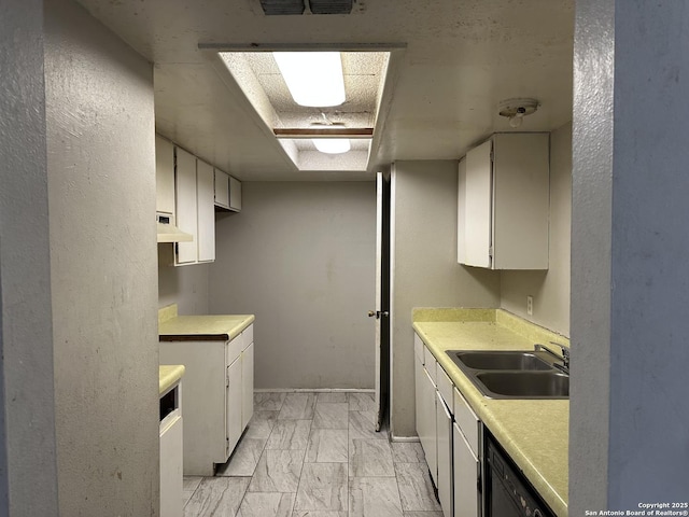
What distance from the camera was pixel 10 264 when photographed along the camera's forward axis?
2.31 feet

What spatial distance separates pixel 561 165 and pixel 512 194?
29 centimetres

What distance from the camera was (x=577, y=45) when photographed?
2.42ft

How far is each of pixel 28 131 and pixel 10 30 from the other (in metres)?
0.17

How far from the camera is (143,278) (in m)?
1.38

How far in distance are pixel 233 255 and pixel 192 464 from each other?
2069 millimetres

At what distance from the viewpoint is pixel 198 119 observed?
207 centimetres

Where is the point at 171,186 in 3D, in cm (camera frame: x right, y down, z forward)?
(-108, -45, 252)

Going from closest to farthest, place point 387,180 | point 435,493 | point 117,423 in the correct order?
point 117,423, point 435,493, point 387,180

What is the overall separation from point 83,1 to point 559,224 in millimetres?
2280

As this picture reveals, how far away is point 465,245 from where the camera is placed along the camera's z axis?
2.83 meters

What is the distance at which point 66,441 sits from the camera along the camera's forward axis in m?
0.99

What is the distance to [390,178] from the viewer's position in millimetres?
3416

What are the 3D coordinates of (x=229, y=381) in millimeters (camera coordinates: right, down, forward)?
(-776, 834, 2736)

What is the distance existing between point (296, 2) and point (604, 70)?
77cm

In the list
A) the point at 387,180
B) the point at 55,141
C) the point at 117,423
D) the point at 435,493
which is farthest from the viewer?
the point at 387,180

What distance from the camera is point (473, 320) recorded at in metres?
3.07

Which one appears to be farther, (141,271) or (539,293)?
(539,293)

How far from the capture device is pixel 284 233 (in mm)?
4191

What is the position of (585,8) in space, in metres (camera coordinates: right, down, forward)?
(0.42, -0.44, 0.71)

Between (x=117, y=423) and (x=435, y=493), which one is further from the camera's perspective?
(x=435, y=493)

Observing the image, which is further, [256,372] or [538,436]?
[256,372]

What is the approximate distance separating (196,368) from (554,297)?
2.23 metres
